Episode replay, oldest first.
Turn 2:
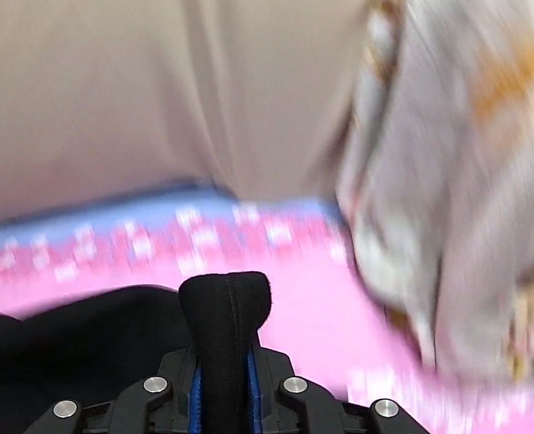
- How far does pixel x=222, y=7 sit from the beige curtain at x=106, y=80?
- Approximately 18.7 cm
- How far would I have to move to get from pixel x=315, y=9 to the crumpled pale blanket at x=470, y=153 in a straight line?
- Approximately 25.8 cm
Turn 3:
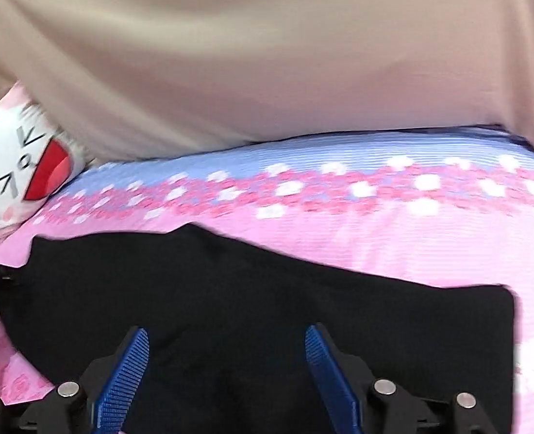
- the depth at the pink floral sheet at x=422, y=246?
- Approximately 28.5 cm
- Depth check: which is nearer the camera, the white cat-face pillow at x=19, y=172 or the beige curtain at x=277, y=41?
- The beige curtain
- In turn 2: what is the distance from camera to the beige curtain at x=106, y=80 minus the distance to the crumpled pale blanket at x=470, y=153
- Approximately 12.2 cm
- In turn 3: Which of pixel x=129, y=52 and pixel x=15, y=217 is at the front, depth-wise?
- Pixel x=129, y=52
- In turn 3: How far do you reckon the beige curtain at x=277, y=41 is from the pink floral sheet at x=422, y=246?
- Approximately 31.0 cm
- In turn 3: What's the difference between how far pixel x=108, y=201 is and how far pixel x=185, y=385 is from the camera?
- Approximately 31.9 cm
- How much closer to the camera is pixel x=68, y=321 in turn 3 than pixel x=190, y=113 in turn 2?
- 12.2 cm
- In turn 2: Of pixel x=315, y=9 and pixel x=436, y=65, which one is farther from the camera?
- Pixel x=315, y=9
